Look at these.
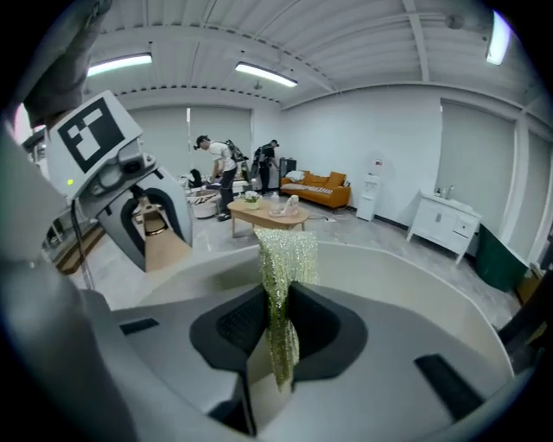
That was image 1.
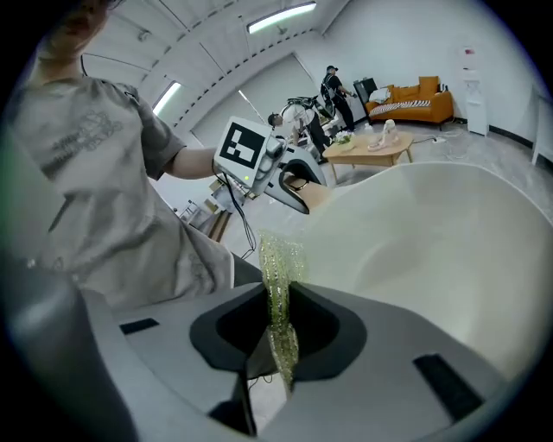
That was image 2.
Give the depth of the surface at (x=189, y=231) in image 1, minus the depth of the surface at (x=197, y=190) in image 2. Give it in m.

-3.27

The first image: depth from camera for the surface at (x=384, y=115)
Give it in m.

1.66

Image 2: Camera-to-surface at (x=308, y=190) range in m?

0.23

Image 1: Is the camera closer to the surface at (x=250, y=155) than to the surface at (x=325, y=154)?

no

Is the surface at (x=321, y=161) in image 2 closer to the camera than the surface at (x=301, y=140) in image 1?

yes

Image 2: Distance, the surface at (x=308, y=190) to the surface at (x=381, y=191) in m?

0.12

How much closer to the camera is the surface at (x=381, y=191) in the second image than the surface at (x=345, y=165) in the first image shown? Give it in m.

2.51

